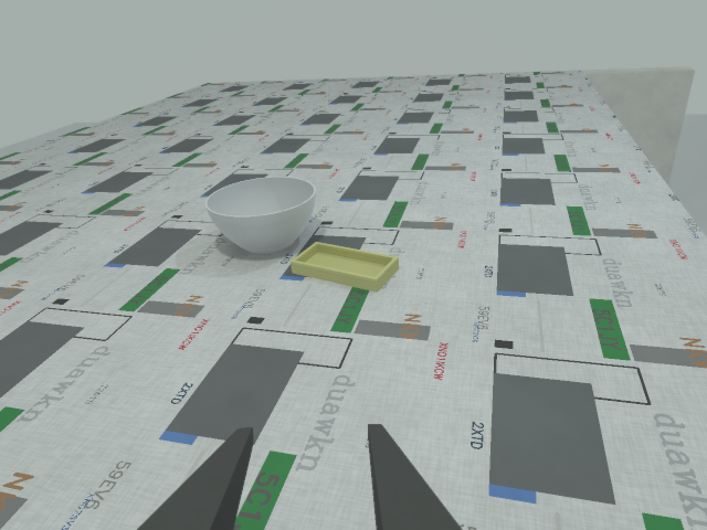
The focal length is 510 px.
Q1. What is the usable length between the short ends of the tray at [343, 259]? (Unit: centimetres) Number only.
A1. 7.2

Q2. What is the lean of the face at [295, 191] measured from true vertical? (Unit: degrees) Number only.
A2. 17

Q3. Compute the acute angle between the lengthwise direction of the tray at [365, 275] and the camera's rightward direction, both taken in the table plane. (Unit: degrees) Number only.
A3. 29

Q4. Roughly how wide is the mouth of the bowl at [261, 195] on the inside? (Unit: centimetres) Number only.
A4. 9.4

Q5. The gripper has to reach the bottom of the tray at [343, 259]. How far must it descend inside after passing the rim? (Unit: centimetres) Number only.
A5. 0.8

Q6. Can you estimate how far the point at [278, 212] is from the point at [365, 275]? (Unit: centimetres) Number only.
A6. 9.0

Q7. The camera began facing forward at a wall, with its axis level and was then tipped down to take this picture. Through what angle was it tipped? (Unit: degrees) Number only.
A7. 28

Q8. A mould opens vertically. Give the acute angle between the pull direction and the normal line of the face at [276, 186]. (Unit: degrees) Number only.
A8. 78

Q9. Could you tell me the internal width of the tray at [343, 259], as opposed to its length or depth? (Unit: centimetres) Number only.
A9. 3.3

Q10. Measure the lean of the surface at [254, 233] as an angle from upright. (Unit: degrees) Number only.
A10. 23

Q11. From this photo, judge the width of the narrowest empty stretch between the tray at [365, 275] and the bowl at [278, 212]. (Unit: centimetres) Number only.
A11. 1.8

